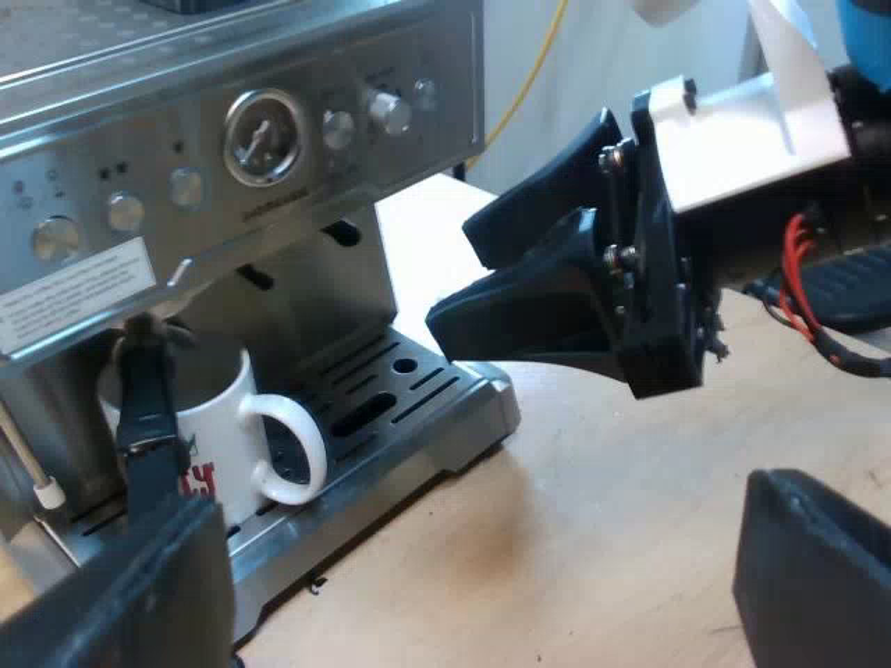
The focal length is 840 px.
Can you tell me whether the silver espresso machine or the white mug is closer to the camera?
silver espresso machine

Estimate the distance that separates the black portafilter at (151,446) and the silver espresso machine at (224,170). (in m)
0.126

